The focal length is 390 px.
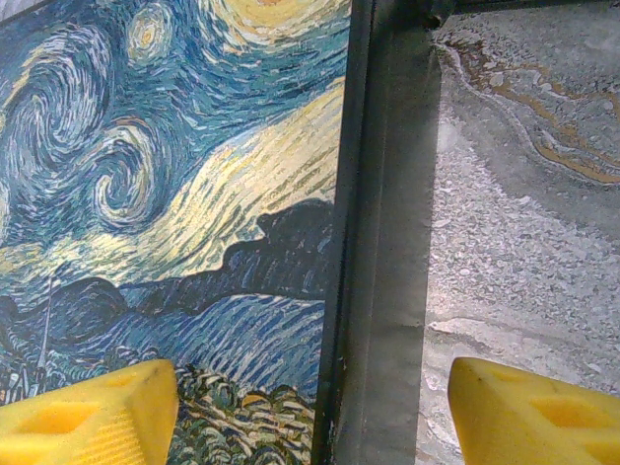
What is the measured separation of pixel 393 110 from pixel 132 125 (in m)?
0.104

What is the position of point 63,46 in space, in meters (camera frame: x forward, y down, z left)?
(0.137, -0.067, 0.089)

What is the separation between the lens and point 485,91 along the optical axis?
0.482 ft

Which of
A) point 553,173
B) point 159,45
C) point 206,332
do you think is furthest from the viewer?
point 553,173

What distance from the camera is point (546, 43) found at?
13.8cm

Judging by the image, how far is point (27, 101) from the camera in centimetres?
14.6

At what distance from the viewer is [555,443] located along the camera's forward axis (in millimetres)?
57

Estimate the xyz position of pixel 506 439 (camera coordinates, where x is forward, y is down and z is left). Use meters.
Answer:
(0.069, 0.038, -0.036)

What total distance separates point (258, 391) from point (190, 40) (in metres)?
0.091

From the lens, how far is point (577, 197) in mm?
128

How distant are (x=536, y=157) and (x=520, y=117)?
0.053 ft

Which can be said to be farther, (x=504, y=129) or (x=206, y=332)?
(x=504, y=129)

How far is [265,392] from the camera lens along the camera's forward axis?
0.255ft

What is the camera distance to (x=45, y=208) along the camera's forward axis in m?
0.130

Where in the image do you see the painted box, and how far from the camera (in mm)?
(172, 193), 100 mm

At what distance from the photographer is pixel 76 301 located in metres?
0.114

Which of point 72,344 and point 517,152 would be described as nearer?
point 72,344

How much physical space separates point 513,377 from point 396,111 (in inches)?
4.64
